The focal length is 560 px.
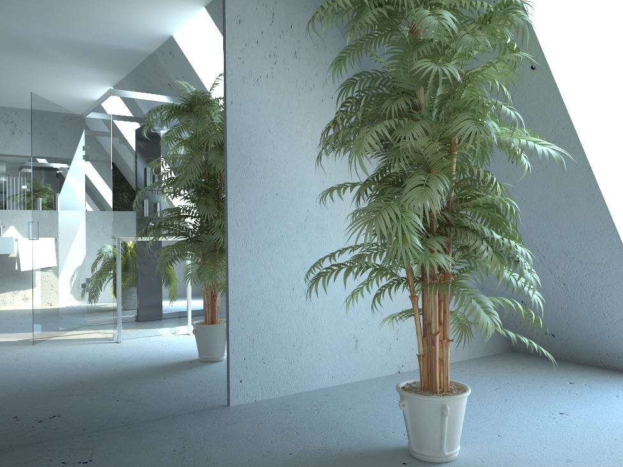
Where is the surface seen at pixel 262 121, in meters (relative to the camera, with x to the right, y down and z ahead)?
(-0.26, -0.59, 2.97)

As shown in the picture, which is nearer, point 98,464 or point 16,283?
point 98,464

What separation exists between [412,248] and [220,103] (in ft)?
4.95

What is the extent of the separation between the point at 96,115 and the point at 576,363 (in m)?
3.23

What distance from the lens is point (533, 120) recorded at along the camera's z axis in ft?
8.98

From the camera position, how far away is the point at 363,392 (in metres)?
3.05

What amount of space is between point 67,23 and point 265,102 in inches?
39.3

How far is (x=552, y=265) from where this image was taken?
10.7 ft

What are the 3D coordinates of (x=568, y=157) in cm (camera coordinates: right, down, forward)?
(125, -37, 273)

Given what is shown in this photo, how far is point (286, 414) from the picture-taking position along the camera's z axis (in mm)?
2704

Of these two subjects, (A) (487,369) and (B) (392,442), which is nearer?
(B) (392,442)

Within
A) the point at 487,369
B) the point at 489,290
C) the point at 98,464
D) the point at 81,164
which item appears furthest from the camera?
the point at 489,290

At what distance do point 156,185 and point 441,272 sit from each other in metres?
1.38

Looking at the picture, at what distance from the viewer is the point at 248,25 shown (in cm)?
293

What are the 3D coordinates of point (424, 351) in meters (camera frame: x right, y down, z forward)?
(0.44, 0.47, 2.22)

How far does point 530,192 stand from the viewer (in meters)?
3.04

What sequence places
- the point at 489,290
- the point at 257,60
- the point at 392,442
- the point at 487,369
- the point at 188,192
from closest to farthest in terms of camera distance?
the point at 392,442 → the point at 188,192 → the point at 257,60 → the point at 487,369 → the point at 489,290

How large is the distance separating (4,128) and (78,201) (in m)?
0.41

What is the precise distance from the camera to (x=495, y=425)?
98.6 inches

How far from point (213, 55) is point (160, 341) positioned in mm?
1433

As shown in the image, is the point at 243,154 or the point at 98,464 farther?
the point at 243,154

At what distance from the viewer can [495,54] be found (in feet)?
8.70

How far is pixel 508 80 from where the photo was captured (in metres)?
2.69
